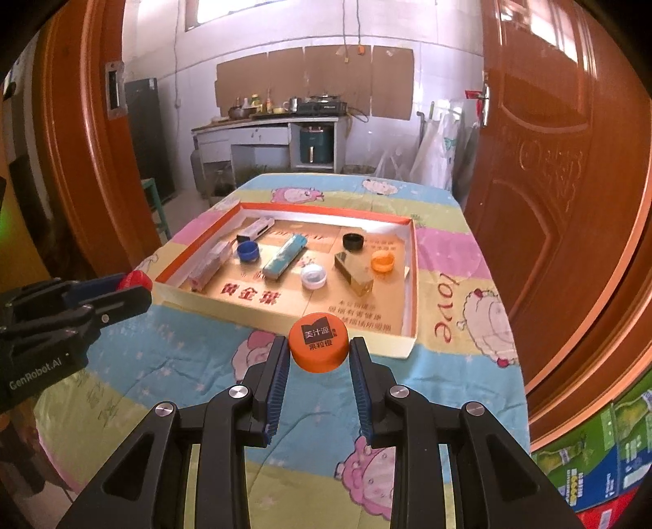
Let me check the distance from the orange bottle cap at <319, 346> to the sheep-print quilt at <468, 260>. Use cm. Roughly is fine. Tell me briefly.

Roughly 32 centimeters.

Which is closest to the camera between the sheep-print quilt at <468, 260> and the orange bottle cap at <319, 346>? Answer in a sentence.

The orange bottle cap is nearer.

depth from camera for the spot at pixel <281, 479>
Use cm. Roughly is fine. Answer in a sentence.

I'd estimate 14 centimeters.

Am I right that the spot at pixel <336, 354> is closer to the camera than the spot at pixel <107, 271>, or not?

yes

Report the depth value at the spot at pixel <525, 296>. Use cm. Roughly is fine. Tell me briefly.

Around 50 centimeters.

